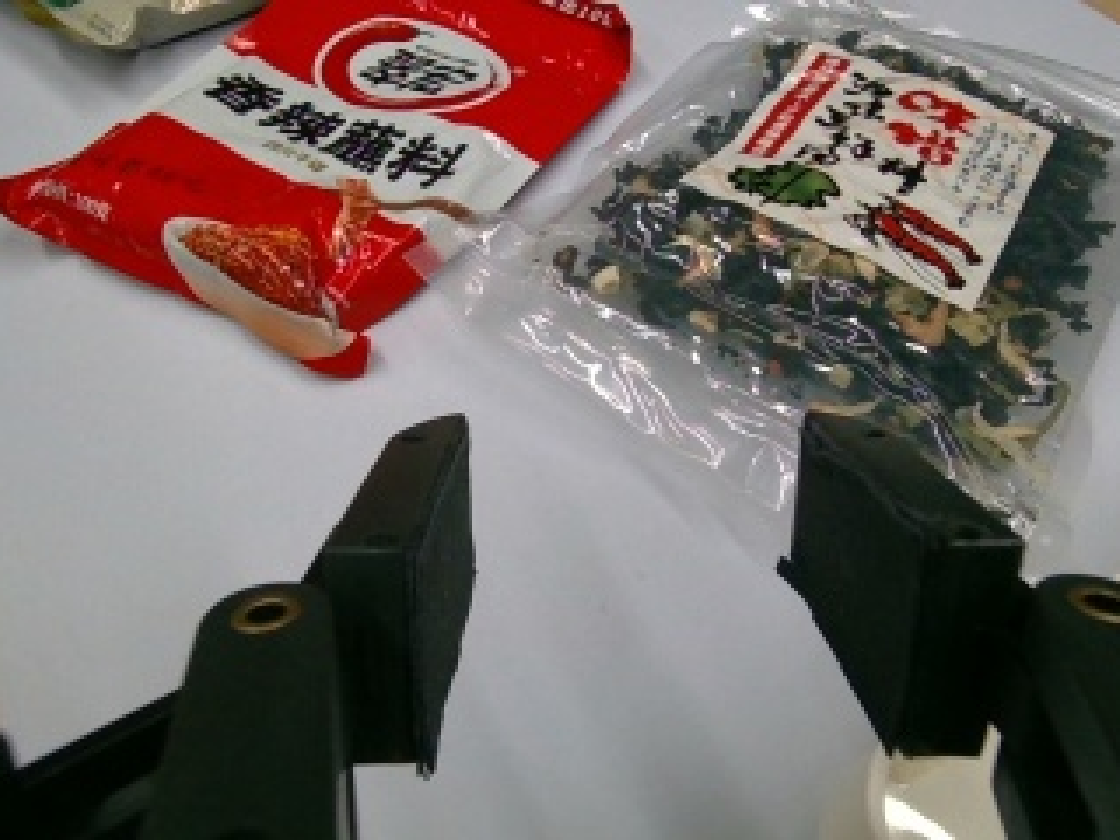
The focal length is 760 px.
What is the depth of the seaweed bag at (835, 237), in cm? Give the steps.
True size: about 17.5 cm
Endpoints: (616, 133), (1090, 358)
Size in the image = sqrt((1090 - 616)^2 + (358 - 133)^2) = 525 px
Distance from the camera = focal length * true size / size in the image = 760 * 17.5 / 525 = 25.3 cm
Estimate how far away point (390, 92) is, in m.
0.304
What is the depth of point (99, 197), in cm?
24.6
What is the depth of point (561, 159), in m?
0.293
